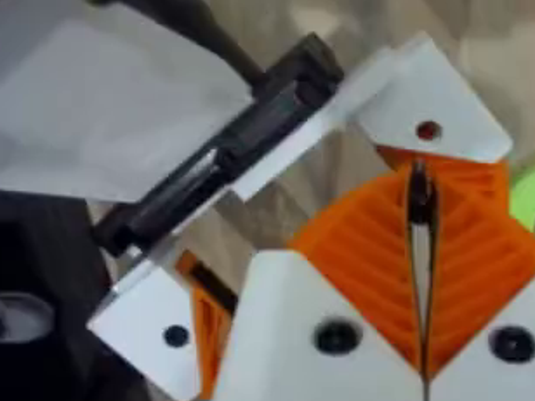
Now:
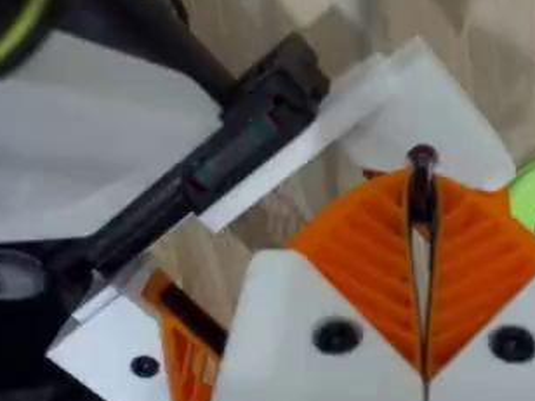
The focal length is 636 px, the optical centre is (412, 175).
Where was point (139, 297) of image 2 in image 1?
[173, 270]
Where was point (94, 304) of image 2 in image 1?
[132, 277]
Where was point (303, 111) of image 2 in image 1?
[324, 90]
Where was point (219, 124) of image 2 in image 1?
[250, 99]
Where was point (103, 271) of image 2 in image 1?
[141, 245]
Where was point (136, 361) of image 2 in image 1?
[169, 331]
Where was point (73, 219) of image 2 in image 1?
[124, 180]
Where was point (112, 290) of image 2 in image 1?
[148, 263]
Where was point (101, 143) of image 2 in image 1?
[157, 110]
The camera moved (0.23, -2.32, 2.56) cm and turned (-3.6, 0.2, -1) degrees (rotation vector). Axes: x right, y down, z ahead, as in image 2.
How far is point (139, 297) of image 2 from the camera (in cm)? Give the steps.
Same point in image 1: (173, 270)
Lens distortion: small
With the camera's turn undone = (173, 270) rotated by (3.6, -0.2, 1) degrees = (171, 225)
Parallax in y = 225 − 297 = -72 px
Pixels from centre = 225 − 175 = 50 px
Depth = (focal length × move down − pixels from centre × move ahead) ÷ parallax = (636 × (-2.32) − 50 × 2.56) ÷ (-72) = (-1475.52 − 128) ÷ (-72) = -1603.52 ÷ (-72) = 22.3 cm
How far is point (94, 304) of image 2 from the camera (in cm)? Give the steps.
Same point in image 1: (132, 277)
Lens distortion: small
With the camera's turn undone = (132, 277) rotated by (3.6, -0.2, 1) degrees = (130, 232)
Parallax in y = 232 − 304 = -72 px
Pixels from centre = 232 − 175 = 57 px
Depth = (focal length × move down − pixels from centre × move ahead) ÷ parallax = (636 × (-2.32) − 57 × 2.56) ÷ (-72) = (-1475.52 − 145.92) ÷ (-72) = -1621.44 ÷ (-72) = 22.5 cm
